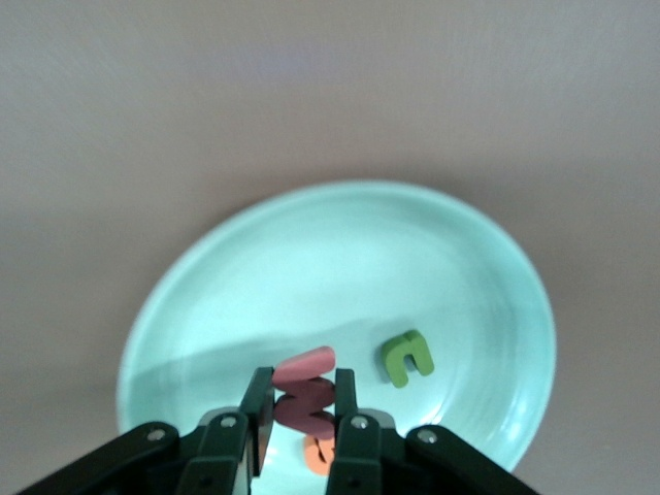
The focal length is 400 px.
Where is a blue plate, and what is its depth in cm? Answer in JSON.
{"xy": [344, 265], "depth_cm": 18.2}
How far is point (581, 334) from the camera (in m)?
0.224
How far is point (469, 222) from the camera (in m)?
0.168
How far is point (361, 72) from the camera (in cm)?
16.8
